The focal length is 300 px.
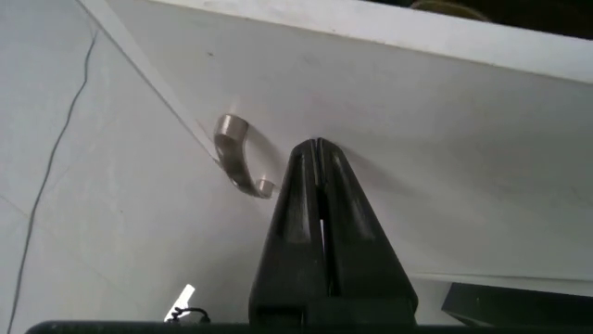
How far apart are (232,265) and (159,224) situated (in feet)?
0.946

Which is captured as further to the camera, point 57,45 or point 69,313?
point 57,45

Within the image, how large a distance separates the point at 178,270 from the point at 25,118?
0.936m

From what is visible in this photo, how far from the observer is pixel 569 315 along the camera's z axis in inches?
17.01

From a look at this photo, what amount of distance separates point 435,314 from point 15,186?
1480 mm

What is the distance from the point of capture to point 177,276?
37.00 inches

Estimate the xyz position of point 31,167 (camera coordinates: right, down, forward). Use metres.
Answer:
(-0.983, 0.005, 1.127)

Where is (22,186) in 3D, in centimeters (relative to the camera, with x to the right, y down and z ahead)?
(-99.7, 7.3, 110.4)

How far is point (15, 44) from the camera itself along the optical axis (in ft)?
4.602

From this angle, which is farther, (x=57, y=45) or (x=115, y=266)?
(x=57, y=45)

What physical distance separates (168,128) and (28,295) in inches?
27.58

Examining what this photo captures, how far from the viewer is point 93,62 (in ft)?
4.305

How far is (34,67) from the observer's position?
1.344 m

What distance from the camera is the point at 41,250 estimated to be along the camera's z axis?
101.8 cm

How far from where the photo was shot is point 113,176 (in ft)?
3.564

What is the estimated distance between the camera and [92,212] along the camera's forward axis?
41.03 inches

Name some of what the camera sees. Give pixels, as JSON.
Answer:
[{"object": "curved metal handle", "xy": [239, 167]}]
